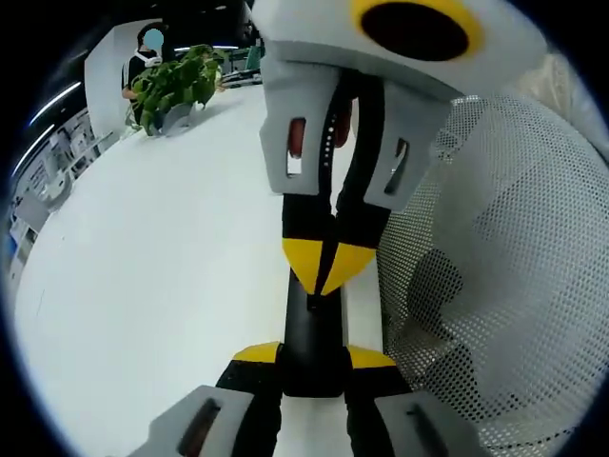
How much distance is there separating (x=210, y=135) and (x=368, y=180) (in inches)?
17.04

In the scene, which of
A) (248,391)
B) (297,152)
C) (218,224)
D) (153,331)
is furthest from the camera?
(218,224)

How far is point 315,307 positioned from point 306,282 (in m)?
0.02

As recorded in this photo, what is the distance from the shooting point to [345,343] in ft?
0.42

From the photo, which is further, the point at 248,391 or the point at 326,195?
the point at 326,195

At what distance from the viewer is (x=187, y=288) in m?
0.15

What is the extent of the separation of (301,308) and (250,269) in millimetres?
58

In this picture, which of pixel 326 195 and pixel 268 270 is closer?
pixel 326 195

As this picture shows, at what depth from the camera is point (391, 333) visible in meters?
0.14

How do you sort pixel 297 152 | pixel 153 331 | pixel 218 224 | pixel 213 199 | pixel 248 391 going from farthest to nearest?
1. pixel 213 199
2. pixel 218 224
3. pixel 153 331
4. pixel 297 152
5. pixel 248 391

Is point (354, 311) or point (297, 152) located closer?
point (297, 152)

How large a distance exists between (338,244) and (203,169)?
0.889 feet

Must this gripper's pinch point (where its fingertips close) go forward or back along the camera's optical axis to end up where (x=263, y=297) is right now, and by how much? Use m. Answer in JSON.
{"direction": "forward", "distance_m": 0.024}

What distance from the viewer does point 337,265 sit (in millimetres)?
110

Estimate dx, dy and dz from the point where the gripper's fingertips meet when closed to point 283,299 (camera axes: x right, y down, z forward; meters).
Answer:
(-0.022, -0.009, 0.025)

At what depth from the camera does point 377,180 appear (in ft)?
0.28

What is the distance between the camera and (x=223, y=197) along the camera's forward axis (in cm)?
21.9

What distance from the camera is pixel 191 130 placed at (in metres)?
0.40

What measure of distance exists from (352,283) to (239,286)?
0.302 ft

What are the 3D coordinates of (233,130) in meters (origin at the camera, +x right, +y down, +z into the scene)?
(-0.182, -0.255, 0.368)

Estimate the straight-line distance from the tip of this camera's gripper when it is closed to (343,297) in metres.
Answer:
0.04

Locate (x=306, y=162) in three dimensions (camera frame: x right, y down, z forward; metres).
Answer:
(-0.004, -0.035, 0.080)

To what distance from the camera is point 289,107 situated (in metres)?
0.07

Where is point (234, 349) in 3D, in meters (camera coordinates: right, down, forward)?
(-0.058, 0.074, 0.121)

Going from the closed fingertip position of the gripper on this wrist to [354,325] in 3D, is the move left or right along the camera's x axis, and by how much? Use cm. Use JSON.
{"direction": "right", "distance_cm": 3.1}

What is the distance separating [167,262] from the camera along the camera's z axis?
159 millimetres
